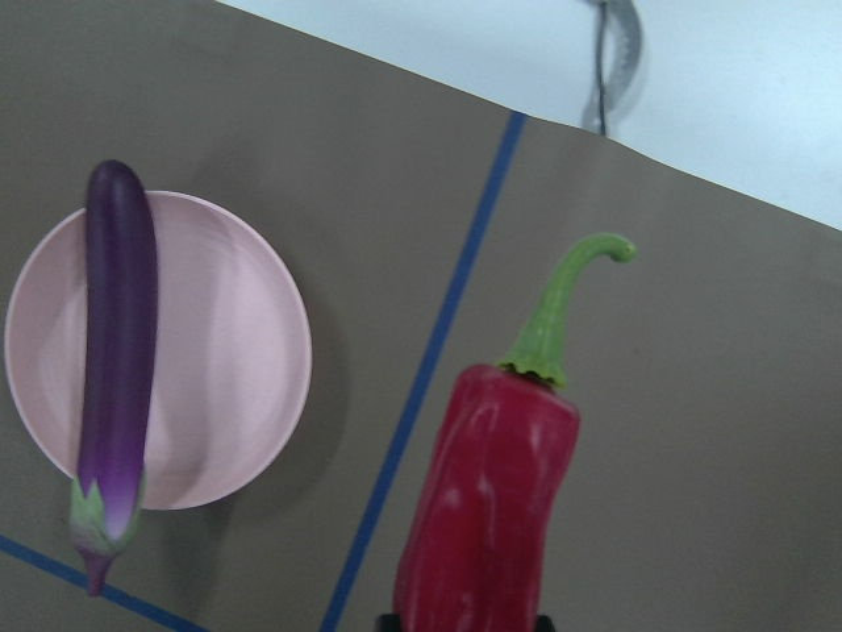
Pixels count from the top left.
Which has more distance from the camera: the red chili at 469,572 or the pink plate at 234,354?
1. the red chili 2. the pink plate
2
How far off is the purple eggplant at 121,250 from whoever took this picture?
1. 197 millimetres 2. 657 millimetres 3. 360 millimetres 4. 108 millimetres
3
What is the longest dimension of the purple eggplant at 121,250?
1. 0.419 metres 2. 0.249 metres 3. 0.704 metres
2
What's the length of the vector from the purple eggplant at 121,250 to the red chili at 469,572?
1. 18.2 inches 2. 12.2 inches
2
